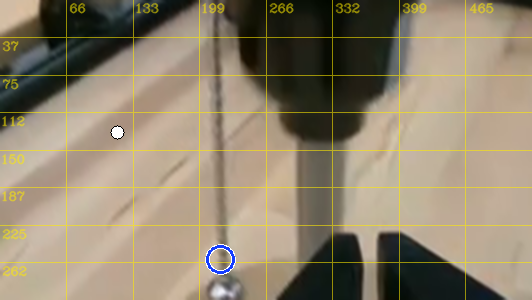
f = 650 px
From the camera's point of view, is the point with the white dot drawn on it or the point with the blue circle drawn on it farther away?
The point with the white dot drawn on it
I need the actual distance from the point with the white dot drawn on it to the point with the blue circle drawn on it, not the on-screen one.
Roughly 13.6 cm
